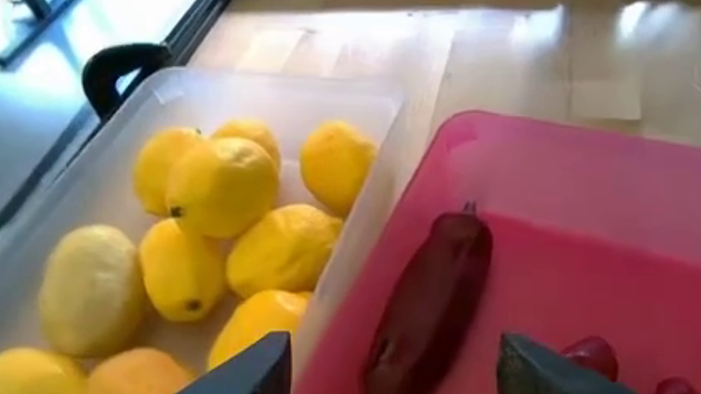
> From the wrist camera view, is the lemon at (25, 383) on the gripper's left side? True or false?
true
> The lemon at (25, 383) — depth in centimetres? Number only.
26.0
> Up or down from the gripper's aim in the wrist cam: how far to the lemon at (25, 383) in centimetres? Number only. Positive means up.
-8.9
